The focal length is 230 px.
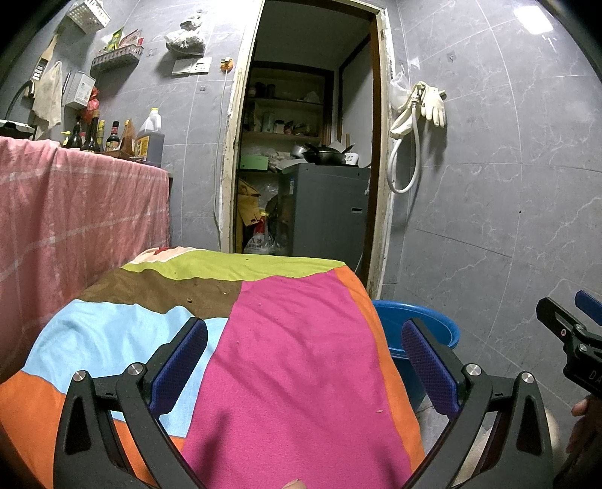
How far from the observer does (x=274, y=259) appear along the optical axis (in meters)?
0.505

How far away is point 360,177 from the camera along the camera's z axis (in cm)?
135.2

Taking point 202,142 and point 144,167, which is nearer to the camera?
point 144,167

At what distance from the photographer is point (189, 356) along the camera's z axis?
0.088m

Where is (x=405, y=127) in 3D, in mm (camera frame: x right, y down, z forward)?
(437, -535, 805)

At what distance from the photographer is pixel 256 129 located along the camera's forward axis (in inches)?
75.74

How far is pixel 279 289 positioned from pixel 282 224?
1.229m

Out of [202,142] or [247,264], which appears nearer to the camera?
[247,264]

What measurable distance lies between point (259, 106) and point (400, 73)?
148.9 cm

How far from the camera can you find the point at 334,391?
0.182 meters

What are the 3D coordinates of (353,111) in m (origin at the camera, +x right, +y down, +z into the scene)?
(0.425, -1.180, 1.623)

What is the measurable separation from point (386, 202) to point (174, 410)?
1.080m

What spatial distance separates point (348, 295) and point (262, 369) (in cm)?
18.9

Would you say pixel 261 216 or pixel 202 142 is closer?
pixel 202 142

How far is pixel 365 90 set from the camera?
138.5cm

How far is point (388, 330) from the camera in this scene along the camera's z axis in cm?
56.0

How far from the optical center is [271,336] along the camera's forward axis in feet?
0.776
